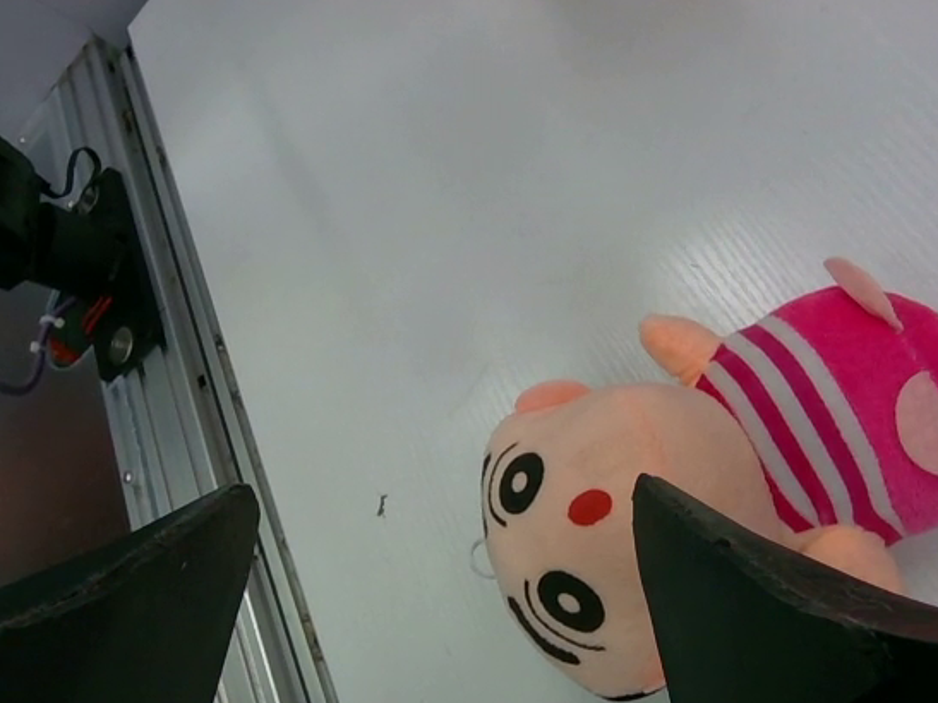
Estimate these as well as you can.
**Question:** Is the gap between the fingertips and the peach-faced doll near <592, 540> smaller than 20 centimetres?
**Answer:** Yes.

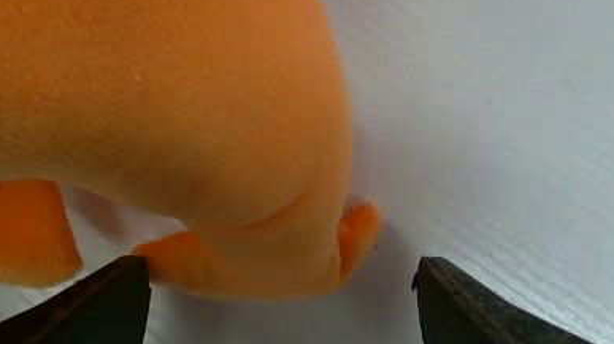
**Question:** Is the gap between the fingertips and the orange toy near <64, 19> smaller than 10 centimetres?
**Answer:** Yes.

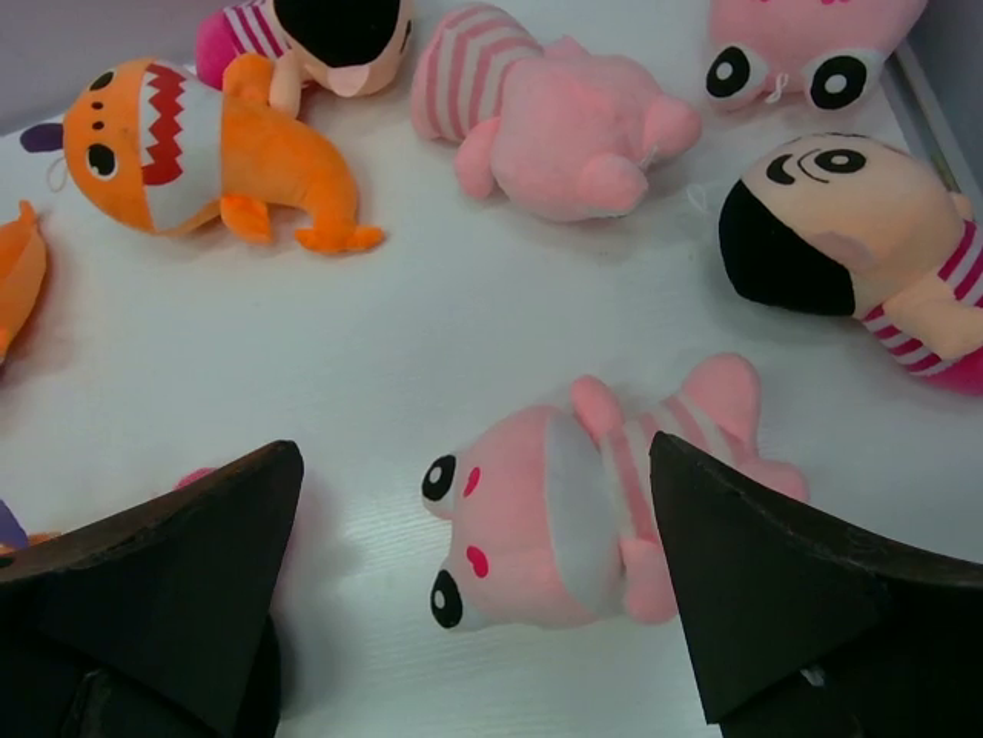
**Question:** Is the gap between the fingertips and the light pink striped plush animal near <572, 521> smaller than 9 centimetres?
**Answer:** No.

